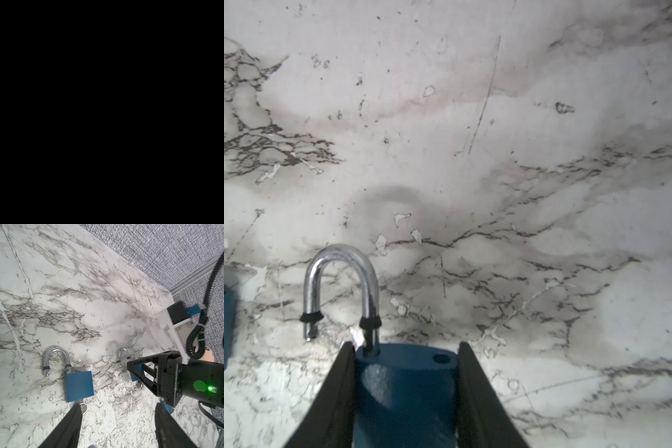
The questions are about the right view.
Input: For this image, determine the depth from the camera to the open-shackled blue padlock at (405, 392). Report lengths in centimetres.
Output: approx. 7.9 cm
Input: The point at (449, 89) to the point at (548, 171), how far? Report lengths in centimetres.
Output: approx. 6.0 cm
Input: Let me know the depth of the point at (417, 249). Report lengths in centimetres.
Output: approx. 12.5 cm
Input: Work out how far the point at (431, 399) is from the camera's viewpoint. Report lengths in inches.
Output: approx. 3.2 in
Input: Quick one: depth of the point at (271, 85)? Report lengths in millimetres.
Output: approx. 117 mm
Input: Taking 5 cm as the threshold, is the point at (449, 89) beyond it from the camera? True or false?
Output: true
